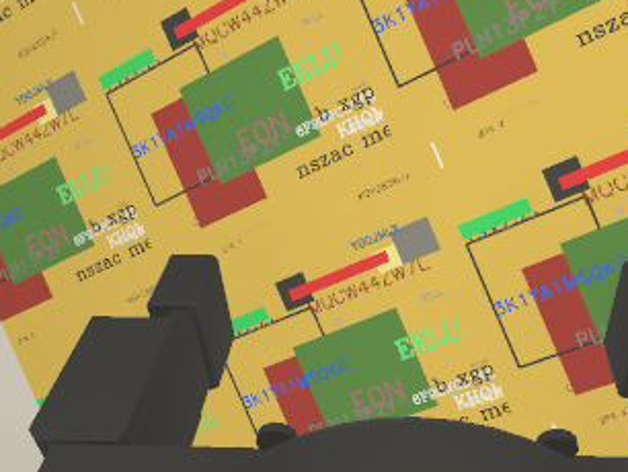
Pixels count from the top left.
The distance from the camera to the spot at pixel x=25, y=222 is 19.7 cm.
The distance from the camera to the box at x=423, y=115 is 15.3 cm.
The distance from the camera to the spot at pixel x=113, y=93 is 18.1 cm.
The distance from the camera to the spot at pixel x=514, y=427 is 15.6 cm.
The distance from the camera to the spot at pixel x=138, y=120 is 18.0 cm.
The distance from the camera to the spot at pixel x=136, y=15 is 17.6 cm.
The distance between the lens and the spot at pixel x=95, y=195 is 18.8 cm.
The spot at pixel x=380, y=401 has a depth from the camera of 16.7 cm.
